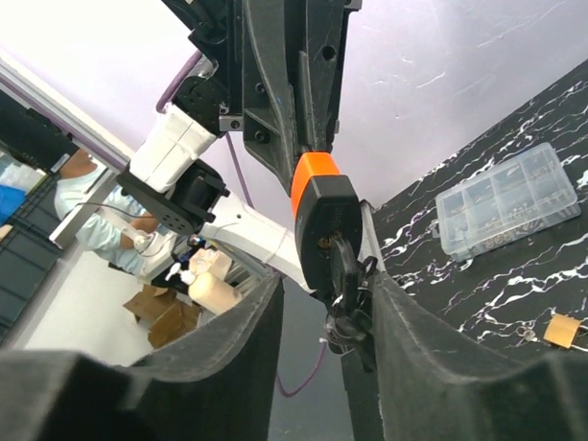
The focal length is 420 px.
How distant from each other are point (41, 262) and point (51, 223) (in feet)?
0.95

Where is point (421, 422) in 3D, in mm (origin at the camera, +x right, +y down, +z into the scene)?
(19, 31, 61)

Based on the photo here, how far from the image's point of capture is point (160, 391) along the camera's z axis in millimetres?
48

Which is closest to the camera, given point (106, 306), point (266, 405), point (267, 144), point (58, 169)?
point (266, 405)

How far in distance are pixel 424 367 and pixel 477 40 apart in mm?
830

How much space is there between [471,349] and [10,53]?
921 mm

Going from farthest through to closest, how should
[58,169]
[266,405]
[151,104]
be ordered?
[58,169]
[151,104]
[266,405]

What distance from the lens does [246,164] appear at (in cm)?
89.6

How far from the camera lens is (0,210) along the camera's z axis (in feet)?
8.65

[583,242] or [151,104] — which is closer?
[583,242]

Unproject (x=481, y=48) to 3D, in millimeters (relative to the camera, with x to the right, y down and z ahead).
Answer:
(351, -323, 750)

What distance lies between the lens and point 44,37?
75.0 cm

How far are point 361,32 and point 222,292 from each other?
661 millimetres

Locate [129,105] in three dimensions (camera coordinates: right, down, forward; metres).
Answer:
(-0.309, -0.217, 0.821)

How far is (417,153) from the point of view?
878 mm

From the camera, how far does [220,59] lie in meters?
0.34

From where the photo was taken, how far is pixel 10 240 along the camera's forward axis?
8.108 feet

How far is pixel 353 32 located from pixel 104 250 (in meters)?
1.37

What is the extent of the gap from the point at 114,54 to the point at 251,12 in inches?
25.21

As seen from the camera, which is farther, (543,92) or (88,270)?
(88,270)

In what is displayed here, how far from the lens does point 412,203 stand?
831 mm

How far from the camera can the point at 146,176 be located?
1.700 ft

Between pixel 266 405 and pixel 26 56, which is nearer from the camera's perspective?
pixel 266 405
